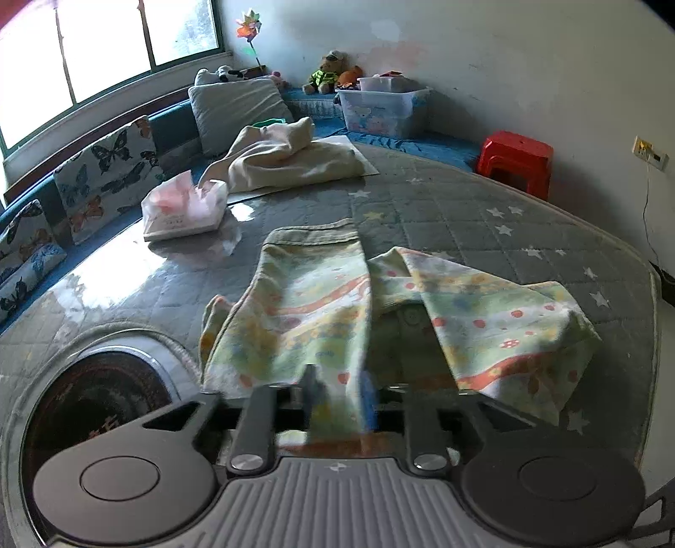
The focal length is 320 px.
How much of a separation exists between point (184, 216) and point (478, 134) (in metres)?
1.467

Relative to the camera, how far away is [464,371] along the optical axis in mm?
164

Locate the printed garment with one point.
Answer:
(321, 304)

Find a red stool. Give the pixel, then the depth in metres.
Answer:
[517,162], 1.001 metres

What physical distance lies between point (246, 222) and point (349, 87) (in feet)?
4.822

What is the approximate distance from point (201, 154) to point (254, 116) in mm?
381

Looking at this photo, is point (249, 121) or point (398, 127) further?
point (249, 121)

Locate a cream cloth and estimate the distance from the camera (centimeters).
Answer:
[291,162], 45.3 centimeters

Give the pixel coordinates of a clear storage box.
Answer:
(382, 112)

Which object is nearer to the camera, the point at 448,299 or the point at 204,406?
the point at 204,406

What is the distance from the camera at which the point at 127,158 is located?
4.048 ft

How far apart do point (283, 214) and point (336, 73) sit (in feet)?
5.541

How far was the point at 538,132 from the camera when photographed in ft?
3.500

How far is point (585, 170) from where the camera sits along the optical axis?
3.301ft

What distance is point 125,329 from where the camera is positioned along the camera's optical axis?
0.276m

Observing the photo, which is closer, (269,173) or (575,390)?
(575,390)

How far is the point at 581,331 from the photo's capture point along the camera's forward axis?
18.2 cm

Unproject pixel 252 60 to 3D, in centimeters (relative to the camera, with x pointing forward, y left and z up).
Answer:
(187.6, 67.6, 185.4)

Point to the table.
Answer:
(464, 211)

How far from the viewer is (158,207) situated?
0.367m

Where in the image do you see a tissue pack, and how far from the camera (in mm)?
(184, 209), 359 mm

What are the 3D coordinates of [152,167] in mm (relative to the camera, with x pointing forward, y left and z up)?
(1349, 993, 690)

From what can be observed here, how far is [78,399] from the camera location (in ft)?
0.718
